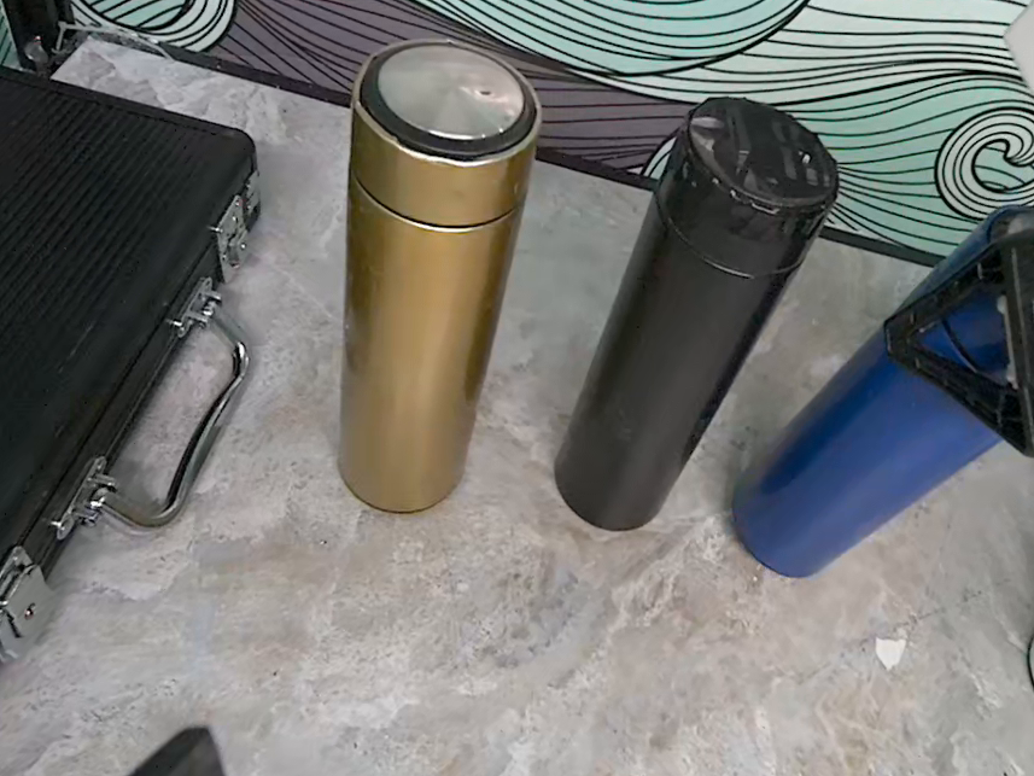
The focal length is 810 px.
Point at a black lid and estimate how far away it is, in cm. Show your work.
Pixel: (752, 168)
Edges: (674, 146), (818, 227)
Size in the image = sqrt((818 - 674)^2 + (227 - 146)^2) = 165 px
Physical size: about 5.9 cm
Depth = focal length * physical size / size in the image = 810 * 5.9 / 165 = 29.0 cm
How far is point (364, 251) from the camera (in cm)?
29.3
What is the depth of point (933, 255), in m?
0.717
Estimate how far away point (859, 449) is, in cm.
37.1
